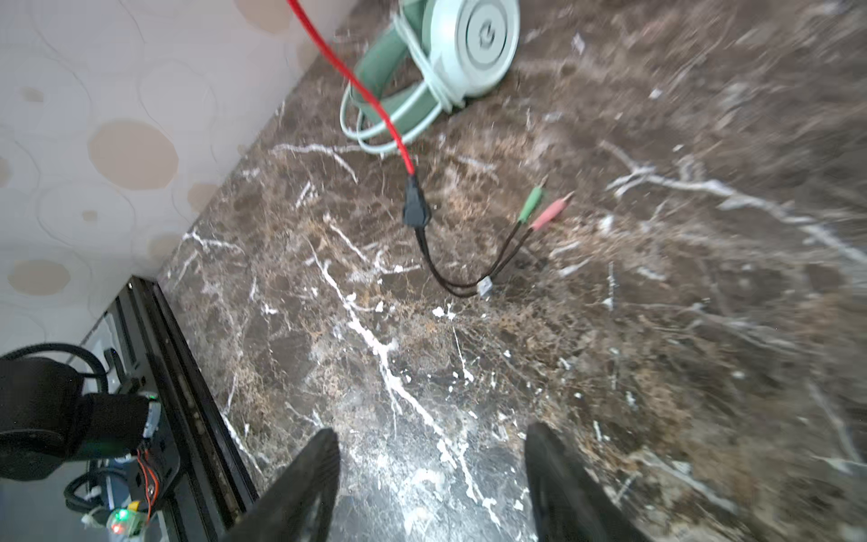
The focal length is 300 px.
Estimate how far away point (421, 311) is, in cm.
27.3
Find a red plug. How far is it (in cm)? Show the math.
Position in the image: (558, 206)
Edge pixels: (533, 230), (572, 191)
Span in pixels = √((572 - 533)² + (230 - 191)²) = 55 px
Physical span ≈ 4.5 cm
Distance from the camera = focal length × physical span / span in pixels = 300 × 4.5 / 55 = 24.5 cm
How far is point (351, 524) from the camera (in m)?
0.23
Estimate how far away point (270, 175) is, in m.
0.48
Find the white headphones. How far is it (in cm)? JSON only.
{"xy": [459, 36], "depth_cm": 28.0}
